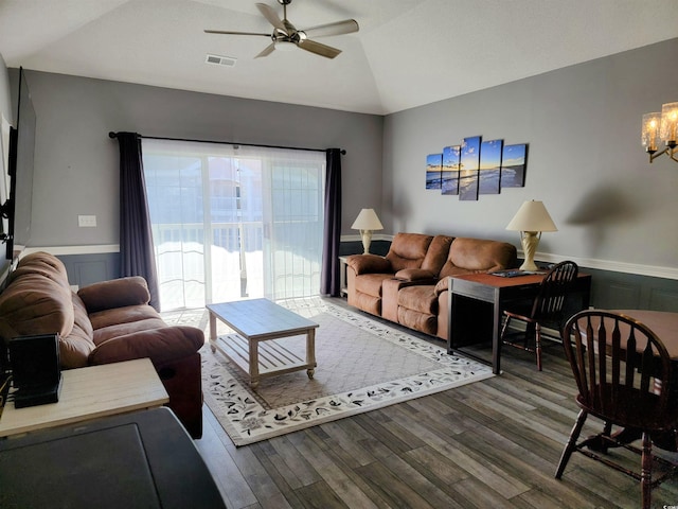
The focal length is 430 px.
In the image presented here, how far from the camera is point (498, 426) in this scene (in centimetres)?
262

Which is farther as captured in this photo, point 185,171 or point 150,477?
point 185,171

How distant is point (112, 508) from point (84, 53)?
4766 millimetres

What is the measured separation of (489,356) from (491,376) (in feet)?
1.50

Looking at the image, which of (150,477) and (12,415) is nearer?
(150,477)

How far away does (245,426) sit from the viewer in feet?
8.56

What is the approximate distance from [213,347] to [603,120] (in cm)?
402

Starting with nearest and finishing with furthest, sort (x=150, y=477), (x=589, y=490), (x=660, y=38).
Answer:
(x=150, y=477)
(x=589, y=490)
(x=660, y=38)

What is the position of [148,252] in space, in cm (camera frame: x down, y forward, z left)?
(-2, 484, 215)

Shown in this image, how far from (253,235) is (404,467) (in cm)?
396

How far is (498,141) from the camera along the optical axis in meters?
4.70

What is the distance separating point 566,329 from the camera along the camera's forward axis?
2018 millimetres

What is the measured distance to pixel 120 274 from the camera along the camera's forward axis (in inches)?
189

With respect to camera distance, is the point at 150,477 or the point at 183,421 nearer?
the point at 150,477

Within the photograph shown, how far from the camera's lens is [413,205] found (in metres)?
5.97

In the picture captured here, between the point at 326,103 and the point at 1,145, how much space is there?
3893mm

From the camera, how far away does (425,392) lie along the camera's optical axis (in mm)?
3078

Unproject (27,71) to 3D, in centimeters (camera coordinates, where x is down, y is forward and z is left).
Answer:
(-182, 427, 311)

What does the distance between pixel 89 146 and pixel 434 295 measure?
156 inches

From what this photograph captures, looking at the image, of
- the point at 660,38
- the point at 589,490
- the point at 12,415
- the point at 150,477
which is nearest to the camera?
the point at 150,477

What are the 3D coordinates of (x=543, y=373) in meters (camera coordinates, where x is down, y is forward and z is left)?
(0.95, 3.42, -1.63)

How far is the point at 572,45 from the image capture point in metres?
3.74

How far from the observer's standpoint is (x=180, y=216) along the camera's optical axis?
5.13 metres
